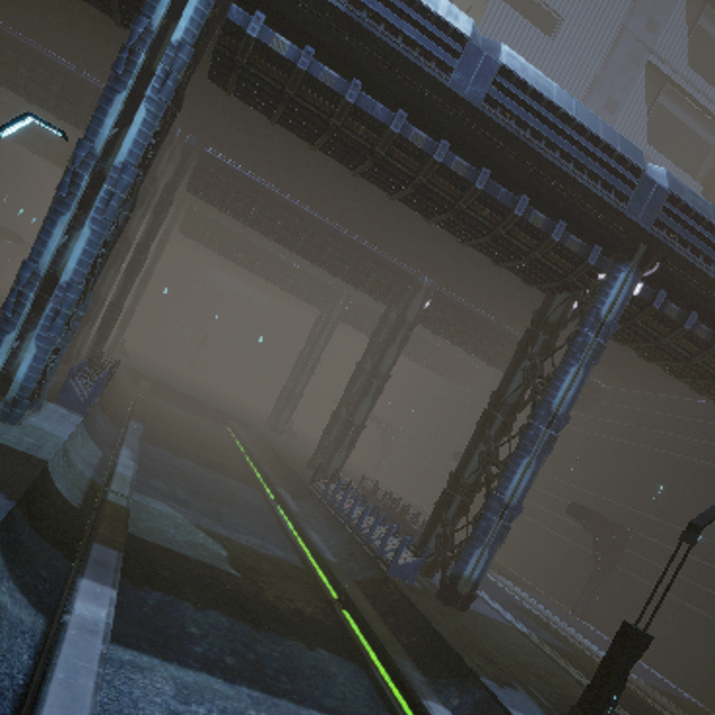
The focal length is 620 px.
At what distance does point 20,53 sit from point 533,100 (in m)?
22.2

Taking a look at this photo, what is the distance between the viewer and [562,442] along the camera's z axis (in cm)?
3818

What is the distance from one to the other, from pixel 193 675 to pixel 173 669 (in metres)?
0.34

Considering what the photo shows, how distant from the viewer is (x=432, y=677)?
1347 centimetres

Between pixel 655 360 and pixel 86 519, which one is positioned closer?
pixel 86 519

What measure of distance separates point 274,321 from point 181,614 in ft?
213

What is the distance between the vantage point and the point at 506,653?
15995mm

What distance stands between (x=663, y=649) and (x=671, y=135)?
127 ft

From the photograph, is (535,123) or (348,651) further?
(535,123)

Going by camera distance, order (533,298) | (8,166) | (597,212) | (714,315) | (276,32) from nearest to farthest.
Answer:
(276,32)
(597,212)
(714,315)
(533,298)
(8,166)

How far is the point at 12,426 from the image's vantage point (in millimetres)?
14217

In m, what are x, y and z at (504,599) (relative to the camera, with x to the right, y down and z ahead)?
(5.85, 9.79, 24.30)

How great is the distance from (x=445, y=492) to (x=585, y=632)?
1163 centimetres

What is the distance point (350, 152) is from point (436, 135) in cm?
226

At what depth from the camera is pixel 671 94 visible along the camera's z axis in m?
49.9

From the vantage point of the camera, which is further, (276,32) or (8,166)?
(8,166)

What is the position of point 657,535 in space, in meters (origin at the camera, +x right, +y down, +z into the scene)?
(13.72, 8.32, 28.73)

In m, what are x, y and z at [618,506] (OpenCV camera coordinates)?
(13.09, 7.67, 31.57)

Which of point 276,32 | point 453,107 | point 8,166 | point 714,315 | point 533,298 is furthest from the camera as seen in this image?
point 8,166

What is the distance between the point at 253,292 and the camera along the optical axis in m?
74.2

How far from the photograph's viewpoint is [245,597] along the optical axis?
45.4 feet

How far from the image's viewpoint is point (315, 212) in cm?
3126

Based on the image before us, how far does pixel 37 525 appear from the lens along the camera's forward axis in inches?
433
